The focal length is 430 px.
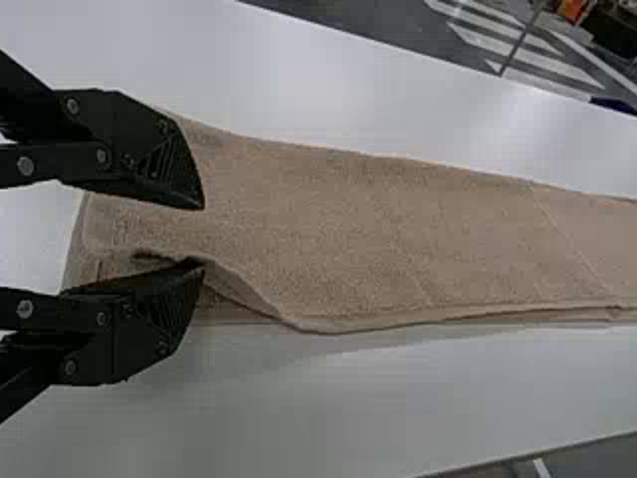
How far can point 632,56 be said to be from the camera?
7.22 metres

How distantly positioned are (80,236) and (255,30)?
1.273 ft

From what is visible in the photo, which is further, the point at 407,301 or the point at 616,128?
the point at 616,128

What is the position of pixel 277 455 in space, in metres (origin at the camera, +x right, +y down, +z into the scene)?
(-0.018, 0.095, 0.191)

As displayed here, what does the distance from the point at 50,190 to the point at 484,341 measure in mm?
281

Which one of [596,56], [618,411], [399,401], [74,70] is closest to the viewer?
[399,401]

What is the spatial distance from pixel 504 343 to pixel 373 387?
11.0 centimetres

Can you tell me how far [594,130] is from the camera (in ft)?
2.31

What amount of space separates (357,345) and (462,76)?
1.893 ft

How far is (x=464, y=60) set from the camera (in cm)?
379.2

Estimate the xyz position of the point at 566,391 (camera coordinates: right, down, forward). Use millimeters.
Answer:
(162, 100, 268)

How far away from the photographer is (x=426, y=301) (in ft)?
0.94

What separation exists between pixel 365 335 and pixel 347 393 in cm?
4.1

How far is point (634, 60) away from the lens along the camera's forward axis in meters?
7.12

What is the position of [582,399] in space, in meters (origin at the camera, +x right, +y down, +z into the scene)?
(0.173, 0.105, 0.268)

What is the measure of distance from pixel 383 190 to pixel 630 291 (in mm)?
248

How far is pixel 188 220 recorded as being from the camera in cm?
27.0

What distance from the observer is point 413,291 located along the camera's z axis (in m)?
0.29

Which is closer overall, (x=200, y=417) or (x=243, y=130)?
(x=200, y=417)

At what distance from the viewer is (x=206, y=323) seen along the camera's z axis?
8.92 inches

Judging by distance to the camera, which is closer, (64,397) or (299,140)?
(64,397)

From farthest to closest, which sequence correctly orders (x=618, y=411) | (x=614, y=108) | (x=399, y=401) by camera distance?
(x=614, y=108) → (x=618, y=411) → (x=399, y=401)

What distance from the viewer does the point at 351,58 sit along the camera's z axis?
0.57 metres
